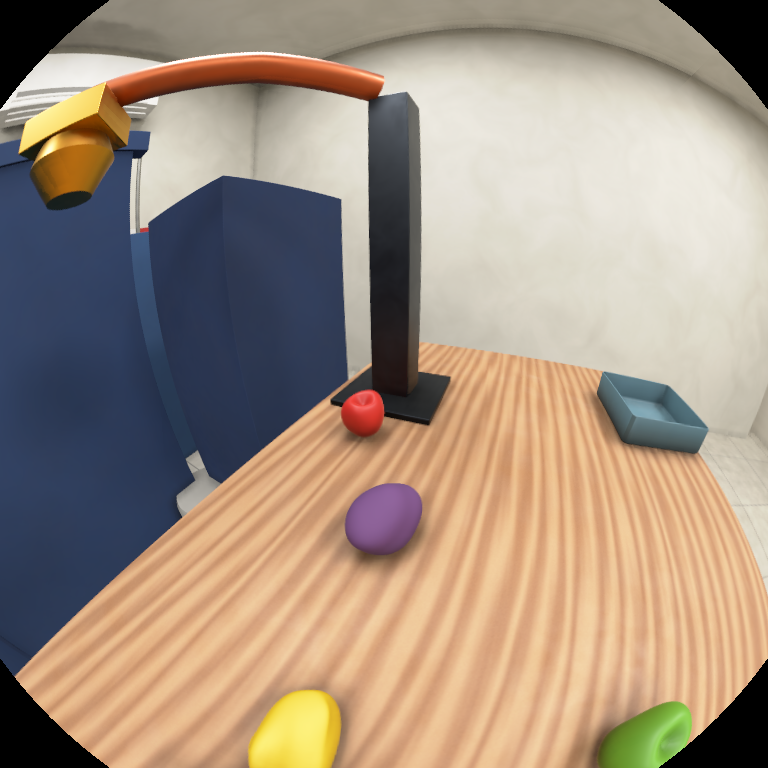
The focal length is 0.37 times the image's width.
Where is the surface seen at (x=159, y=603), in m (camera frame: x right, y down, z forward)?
(-0.185, 0.181, 0.131)

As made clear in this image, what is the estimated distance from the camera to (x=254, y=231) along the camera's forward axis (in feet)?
1.64

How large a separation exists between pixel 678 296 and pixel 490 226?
1566 mm

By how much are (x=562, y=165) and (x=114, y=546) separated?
3.00 meters

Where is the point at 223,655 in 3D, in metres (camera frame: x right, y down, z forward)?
(-0.113, 0.190, 0.110)

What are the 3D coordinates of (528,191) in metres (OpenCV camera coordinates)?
(0.981, -1.307, 1.446)

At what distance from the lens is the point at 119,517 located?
55.6 centimetres

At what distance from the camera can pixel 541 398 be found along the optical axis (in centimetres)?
45.1

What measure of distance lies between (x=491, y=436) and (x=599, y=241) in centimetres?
197.1

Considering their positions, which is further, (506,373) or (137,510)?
(137,510)

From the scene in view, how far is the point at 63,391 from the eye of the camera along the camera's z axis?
1.308 feet

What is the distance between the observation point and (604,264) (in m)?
1.42

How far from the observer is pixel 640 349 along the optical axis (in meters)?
1.51

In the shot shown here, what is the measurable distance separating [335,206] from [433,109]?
171.5 cm

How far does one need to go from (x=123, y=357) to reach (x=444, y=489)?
889 millimetres

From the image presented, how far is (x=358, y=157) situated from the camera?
176.2 centimetres

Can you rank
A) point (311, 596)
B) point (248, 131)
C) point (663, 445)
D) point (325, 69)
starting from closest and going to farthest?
point (311, 596) → point (325, 69) → point (663, 445) → point (248, 131)

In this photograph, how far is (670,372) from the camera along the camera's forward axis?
1427mm

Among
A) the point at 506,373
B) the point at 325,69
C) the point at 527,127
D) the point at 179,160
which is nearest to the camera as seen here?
the point at 325,69

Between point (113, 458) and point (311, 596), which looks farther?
point (113, 458)

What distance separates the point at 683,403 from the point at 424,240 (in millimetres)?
1929

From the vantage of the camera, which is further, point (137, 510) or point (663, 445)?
point (137, 510)

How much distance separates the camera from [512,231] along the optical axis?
1.62 meters
